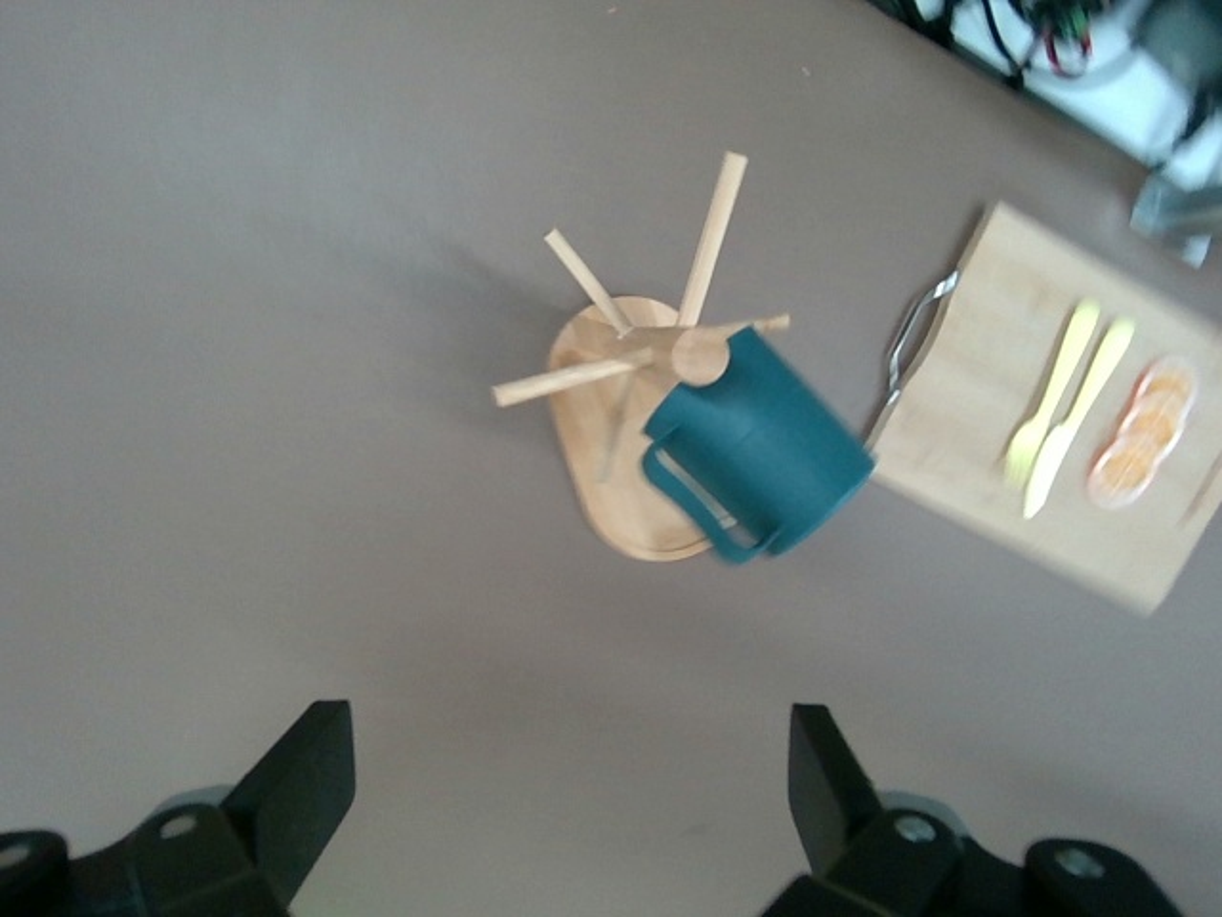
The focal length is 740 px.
Hey, how wide's the teal cup? In metres, please. Just the number. 0.090
Pick the nearer of the teal cup and the bamboo cutting board at (978, 377). teal cup
